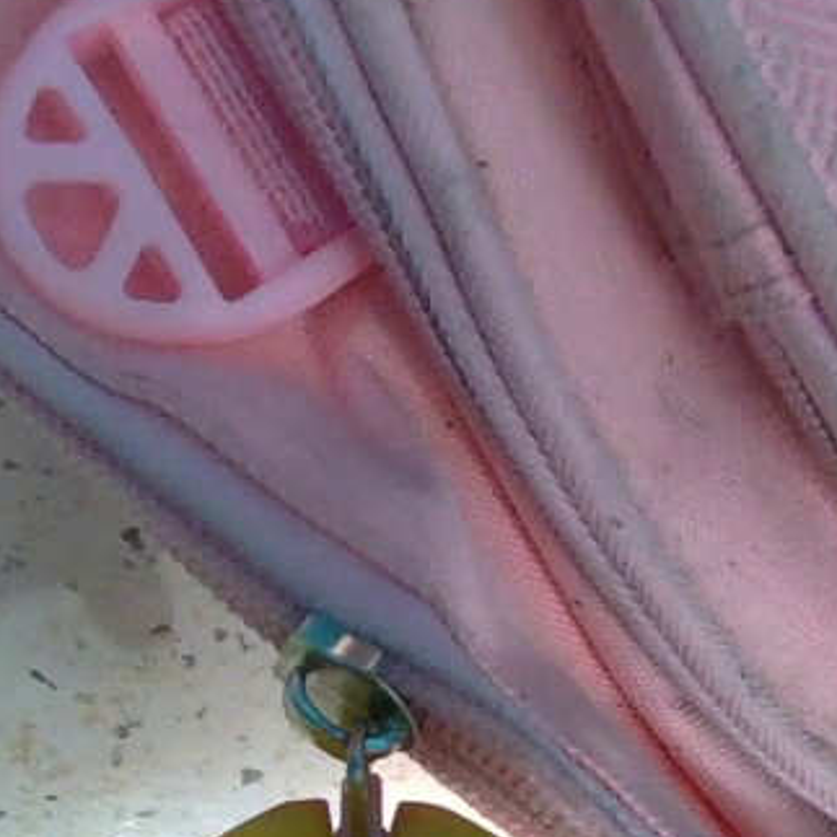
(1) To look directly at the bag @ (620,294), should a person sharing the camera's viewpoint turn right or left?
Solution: Right.
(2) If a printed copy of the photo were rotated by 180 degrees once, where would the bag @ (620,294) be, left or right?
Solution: Left.
